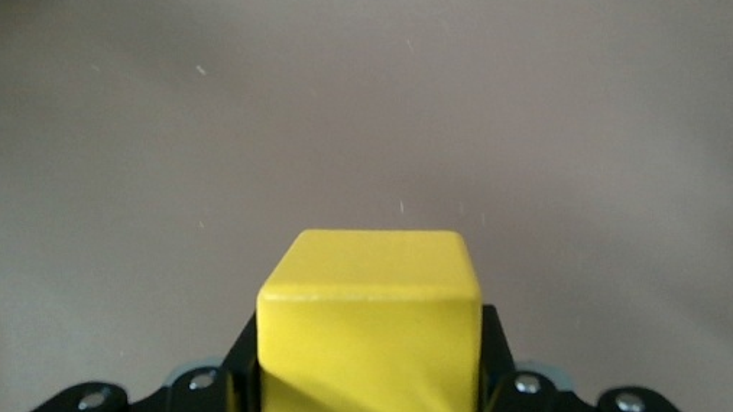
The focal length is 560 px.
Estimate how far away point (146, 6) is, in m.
0.501
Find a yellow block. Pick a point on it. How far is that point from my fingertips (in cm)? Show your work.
Where the fingertips would meet: pixel (381, 334), depth ~ 16.4 cm
Yellow block: pixel (372, 315), depth ~ 12.4 cm
Ahead = object depth - fingertip depth = 12.4 - 16.4 = -4.0 cm
Right of the fingertips ~ 0.1 cm
Down from the fingertips ~ -1.9 cm
Straight-line distance = sqrt(ahead**2 + right**2 + down**2) = sqrt((-4.0)**2 + 0.1**2 + (-1.9)**2) = 4.4 cm
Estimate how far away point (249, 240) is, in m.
0.532
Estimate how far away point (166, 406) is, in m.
0.109
